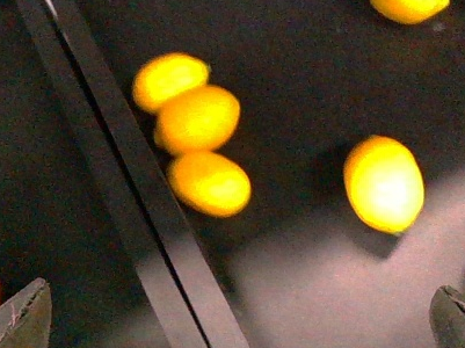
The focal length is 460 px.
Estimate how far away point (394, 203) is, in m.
0.384
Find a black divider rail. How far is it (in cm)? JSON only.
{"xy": [168, 261], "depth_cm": 39.3}
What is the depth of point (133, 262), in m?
0.381
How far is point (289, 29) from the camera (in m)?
0.546
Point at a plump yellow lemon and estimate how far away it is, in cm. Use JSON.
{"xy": [384, 182], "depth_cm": 38.8}
